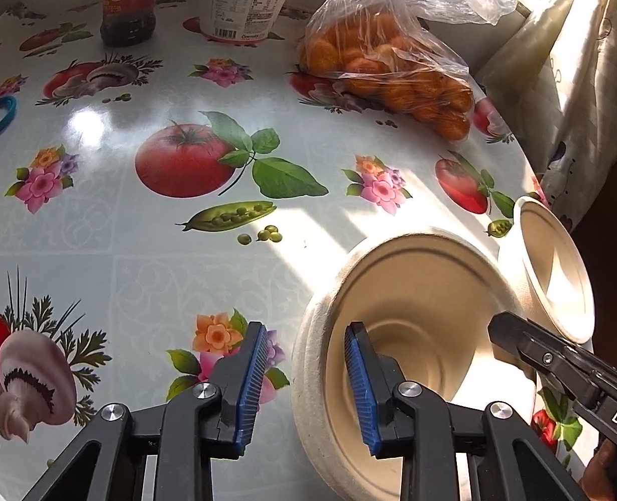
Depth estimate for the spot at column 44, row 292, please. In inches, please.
4.7 in, roughly.
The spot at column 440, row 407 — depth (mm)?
I'd estimate 69 mm.
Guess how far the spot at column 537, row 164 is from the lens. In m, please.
Close to 0.460 m.
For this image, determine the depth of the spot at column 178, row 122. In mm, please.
It's about 200 mm away.
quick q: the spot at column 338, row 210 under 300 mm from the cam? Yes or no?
yes
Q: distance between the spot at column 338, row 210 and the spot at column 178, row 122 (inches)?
About 5.3 in apart.
